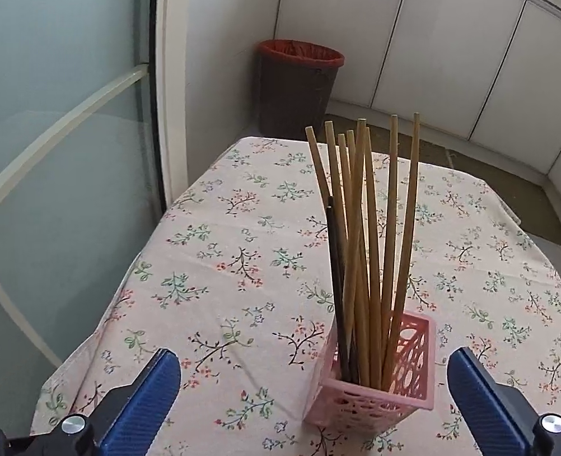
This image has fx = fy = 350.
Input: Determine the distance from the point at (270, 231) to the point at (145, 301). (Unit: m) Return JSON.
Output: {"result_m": 0.174}
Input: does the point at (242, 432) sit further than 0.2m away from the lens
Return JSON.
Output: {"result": true}
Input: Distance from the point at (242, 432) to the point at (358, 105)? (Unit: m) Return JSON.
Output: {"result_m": 1.201}
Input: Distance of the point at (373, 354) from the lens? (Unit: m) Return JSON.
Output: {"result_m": 0.238}
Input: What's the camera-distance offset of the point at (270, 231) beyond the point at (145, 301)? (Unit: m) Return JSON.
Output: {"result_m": 0.095}
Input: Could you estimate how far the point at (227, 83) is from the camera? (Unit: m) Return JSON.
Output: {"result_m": 0.858}
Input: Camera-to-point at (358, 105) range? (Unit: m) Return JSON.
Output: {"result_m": 1.220}
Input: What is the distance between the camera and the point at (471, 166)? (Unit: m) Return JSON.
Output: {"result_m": 1.181}
